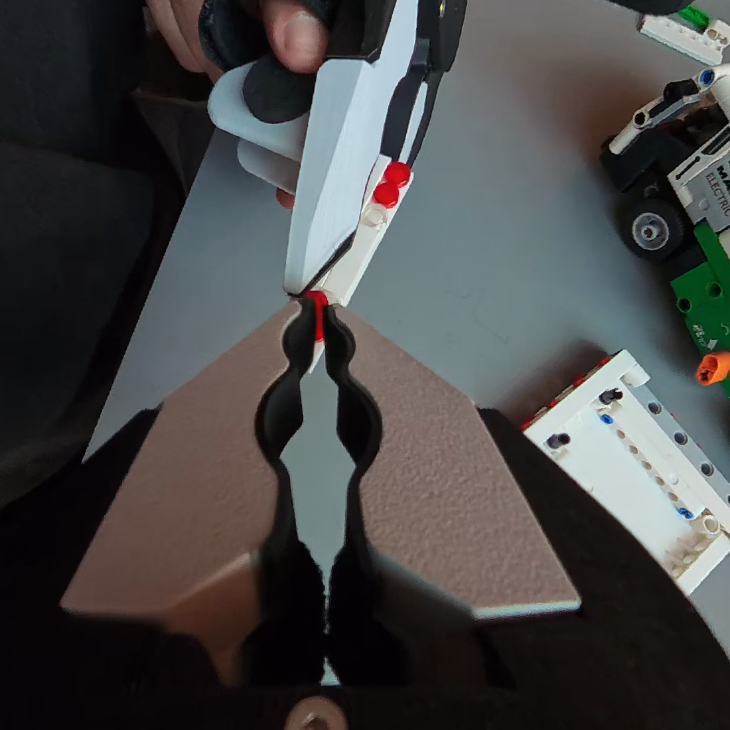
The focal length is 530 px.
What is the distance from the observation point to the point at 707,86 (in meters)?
0.214

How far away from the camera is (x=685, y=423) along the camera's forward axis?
251 millimetres

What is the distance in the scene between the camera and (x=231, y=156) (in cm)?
24.2

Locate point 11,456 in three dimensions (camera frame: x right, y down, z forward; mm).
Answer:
(-135, 35, 192)

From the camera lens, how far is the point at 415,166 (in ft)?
0.853

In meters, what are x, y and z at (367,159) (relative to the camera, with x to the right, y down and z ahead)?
(0.000, -0.060, 0.157)

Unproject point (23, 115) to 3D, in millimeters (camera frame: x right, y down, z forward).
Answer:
(-110, -80, 163)

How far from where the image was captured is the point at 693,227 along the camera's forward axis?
237 mm

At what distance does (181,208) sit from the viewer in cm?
24.3

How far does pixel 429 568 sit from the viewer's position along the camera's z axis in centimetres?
6.9

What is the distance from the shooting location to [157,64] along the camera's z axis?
0.257 m

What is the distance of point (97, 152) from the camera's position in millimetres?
203
